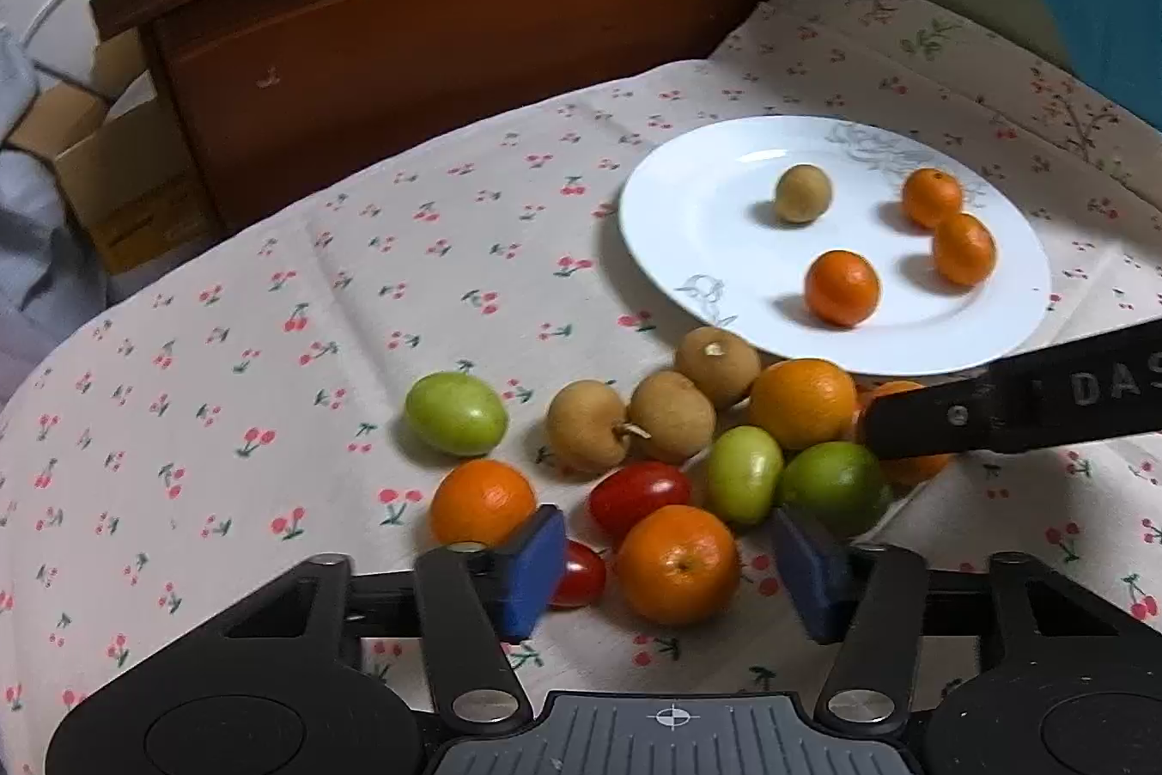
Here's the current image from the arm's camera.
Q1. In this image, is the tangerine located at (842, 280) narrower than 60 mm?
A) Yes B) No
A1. A)

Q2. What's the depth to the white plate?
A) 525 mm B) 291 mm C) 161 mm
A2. B)

